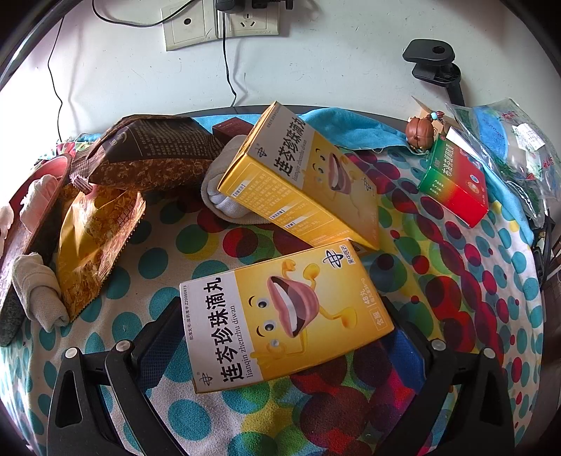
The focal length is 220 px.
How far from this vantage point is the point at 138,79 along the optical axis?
0.23 m

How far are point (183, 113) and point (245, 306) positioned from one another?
1.134 feet

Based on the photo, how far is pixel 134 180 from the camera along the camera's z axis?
3.58 inches

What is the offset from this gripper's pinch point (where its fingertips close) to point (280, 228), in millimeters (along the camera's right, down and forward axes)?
(-1, -43, 15)

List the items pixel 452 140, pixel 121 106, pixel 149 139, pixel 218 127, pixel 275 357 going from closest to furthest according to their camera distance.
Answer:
pixel 275 357 < pixel 149 139 < pixel 218 127 < pixel 452 140 < pixel 121 106

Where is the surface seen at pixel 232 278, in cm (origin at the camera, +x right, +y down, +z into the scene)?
(-2.0, 1.7, 9.1)

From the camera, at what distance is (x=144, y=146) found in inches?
3.78

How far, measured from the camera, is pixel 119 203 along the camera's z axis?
111 millimetres

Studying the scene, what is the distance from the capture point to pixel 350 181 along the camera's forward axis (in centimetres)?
11.4

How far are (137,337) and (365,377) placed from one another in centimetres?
10.8

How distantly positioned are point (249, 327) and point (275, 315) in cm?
1.2

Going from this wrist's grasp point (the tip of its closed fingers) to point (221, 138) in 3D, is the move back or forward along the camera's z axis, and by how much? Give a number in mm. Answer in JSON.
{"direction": "forward", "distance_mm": 44}

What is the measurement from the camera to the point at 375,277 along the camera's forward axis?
120mm

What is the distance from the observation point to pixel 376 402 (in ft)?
0.26

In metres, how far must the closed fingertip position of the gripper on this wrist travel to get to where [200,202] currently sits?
0.10

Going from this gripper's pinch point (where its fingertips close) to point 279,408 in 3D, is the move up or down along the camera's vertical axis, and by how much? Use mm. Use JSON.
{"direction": "down", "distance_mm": 45}

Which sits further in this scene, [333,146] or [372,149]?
[372,149]

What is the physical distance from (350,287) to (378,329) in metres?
0.02

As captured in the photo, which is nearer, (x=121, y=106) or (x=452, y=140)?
(x=452, y=140)

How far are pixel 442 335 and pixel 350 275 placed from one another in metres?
0.08

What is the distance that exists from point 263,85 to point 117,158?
273 mm

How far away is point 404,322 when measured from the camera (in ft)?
0.26

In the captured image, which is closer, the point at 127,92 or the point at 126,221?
the point at 126,221

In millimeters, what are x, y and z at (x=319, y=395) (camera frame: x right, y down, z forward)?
(20, 77, 84)

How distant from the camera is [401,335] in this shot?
7.2 cm

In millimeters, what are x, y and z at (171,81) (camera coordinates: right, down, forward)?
(-172, -248, 244)

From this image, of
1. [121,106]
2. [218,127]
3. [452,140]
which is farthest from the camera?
[121,106]
